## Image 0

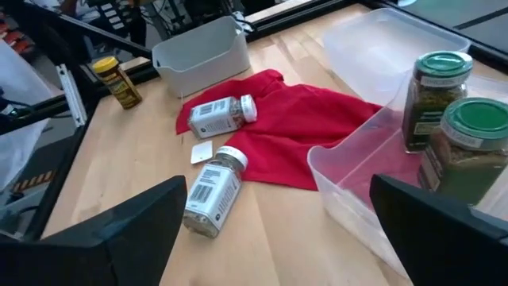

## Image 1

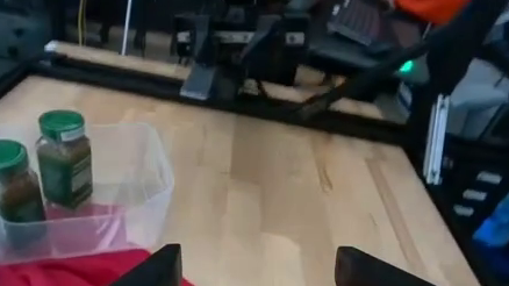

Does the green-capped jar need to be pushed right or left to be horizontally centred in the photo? right
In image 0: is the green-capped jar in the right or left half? right
